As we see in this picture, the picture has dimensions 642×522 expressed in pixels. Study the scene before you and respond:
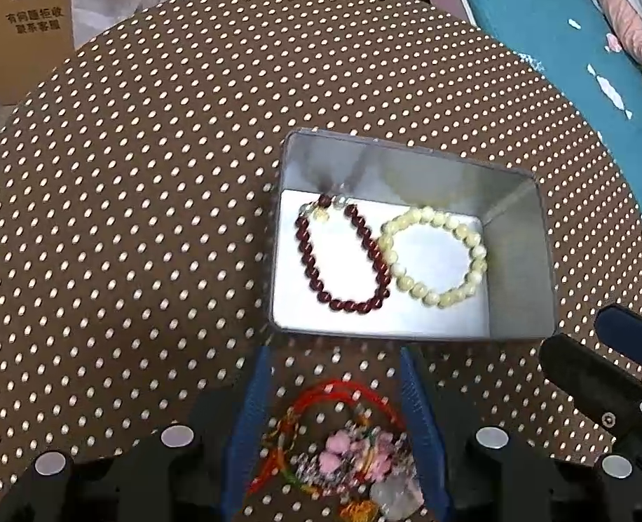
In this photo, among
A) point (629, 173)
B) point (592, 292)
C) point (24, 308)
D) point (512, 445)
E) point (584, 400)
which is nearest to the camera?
point (512, 445)

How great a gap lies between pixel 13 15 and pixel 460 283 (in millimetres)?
1027

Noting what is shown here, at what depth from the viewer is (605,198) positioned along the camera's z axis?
1.037 feet

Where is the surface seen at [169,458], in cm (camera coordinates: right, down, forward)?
(-2.8, 3.6, 7.0)

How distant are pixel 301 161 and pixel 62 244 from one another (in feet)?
0.476

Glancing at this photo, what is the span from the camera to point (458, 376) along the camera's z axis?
9.50 inches

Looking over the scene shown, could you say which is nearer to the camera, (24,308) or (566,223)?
(24,308)

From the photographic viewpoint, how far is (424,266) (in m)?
0.255

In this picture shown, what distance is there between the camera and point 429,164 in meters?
0.213

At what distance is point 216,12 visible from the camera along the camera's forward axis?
289mm

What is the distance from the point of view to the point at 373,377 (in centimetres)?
23.1

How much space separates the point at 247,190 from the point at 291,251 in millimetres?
46

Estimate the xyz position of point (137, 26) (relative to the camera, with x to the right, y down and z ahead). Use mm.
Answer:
(-142, -177, 271)

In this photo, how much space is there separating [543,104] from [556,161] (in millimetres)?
61

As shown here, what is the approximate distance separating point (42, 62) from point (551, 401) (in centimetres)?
115.8

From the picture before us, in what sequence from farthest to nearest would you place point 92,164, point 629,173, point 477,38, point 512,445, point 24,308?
point 629,173 → point 477,38 → point 92,164 → point 24,308 → point 512,445

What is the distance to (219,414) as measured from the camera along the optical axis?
86 mm

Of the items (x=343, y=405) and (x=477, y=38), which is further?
(x=477, y=38)

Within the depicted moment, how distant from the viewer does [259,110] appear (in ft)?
0.881

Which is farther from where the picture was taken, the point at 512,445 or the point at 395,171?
the point at 395,171

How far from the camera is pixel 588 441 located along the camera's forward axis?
245 millimetres

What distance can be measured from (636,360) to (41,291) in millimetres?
294

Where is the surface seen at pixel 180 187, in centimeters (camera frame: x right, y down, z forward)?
(-8.3, -4.3, 24.3)
